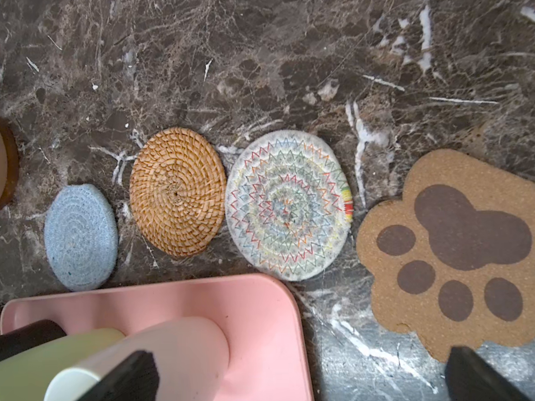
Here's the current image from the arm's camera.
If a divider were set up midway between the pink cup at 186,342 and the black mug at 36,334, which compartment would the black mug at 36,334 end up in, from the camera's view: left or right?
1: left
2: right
1
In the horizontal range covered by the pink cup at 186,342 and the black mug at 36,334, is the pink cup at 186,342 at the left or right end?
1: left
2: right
2
